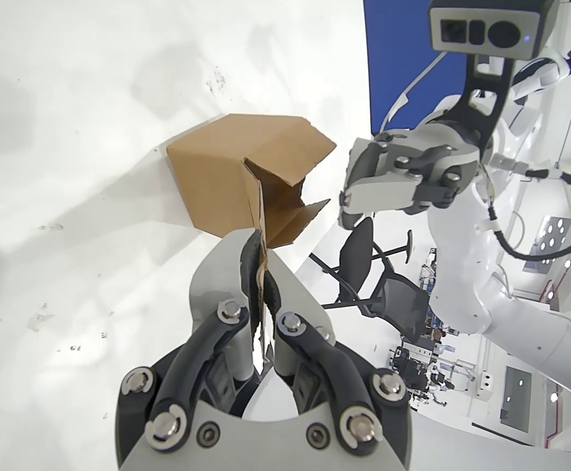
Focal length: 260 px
**If I'm looking through this camera, how far away is the spot at (25, 273)? Write numbers in words.**
fourteen centimetres

**How far into the scene is the spot at (494, 366), counting from the camera? Write numbers in words.**
five hundred sixty-two centimetres

**Please determine how far apart the spot at (424, 310) and the spot at (365, 212) are. Write numbers in words.**
one hundred seventy-seven centimetres

